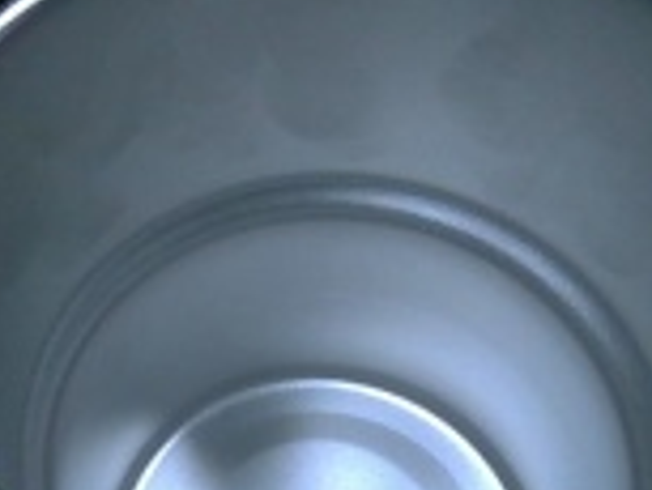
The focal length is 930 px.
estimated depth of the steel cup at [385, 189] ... 0.114 metres
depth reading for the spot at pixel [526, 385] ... 0.117 metres
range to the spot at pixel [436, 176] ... 0.111 metres
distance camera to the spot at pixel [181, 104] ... 0.098 metres
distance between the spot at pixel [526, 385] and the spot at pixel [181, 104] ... 0.055 metres
